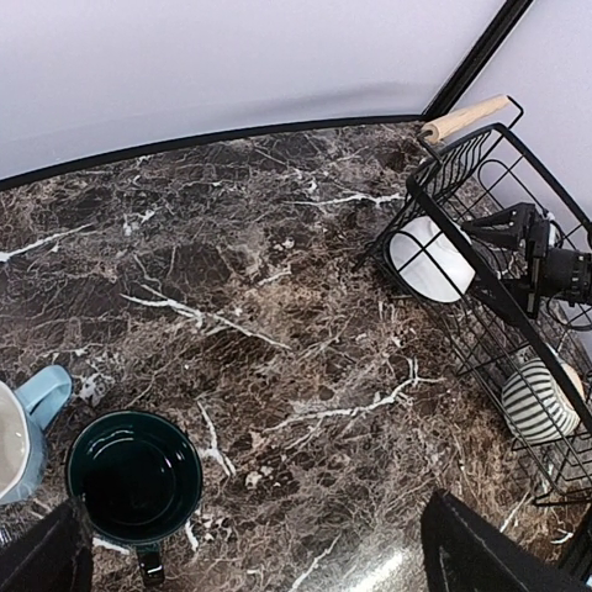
If we want the gripper closer to the striped grey dish at 539,413, do we nudge it right or left?
right

Relative to the dark green mug, which way is the striped grey dish at 539,413 in the photo: right or left?
right

